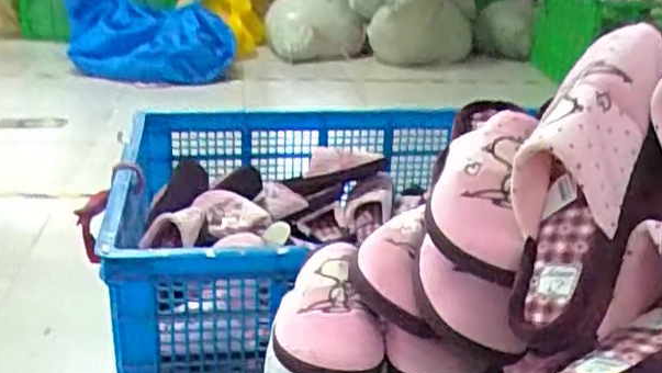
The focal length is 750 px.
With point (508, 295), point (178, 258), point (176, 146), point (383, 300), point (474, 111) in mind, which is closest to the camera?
point (508, 295)

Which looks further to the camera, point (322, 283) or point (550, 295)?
point (322, 283)

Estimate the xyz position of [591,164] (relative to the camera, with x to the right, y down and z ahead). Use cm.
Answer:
(17.4, -1.5, 49.8)

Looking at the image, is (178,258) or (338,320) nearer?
(338,320)

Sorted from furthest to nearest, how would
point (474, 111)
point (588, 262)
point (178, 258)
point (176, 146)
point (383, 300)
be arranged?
point (176, 146)
point (178, 258)
point (474, 111)
point (383, 300)
point (588, 262)

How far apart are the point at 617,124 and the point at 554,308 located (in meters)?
0.133

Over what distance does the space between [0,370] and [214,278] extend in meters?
1.061

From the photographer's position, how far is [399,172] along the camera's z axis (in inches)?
64.41

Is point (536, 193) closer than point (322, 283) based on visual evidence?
Yes

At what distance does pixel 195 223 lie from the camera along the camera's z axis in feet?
3.902

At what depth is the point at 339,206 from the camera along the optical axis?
1430 mm

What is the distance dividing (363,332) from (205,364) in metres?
0.371

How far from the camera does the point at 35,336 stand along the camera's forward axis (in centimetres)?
164.2

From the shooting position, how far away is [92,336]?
5.246 ft

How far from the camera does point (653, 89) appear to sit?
0.512 metres

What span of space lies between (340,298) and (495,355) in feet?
0.473

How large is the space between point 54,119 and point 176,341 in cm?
200.8

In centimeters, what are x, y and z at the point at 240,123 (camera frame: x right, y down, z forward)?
(-16.9, -11.8, 141.9)

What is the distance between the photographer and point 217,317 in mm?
917

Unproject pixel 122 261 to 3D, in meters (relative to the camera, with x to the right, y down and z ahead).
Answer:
(-0.237, 0.086, 0.855)

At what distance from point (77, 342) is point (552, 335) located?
1.332 metres

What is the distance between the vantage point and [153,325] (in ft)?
2.961

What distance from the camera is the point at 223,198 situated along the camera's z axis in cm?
125.9
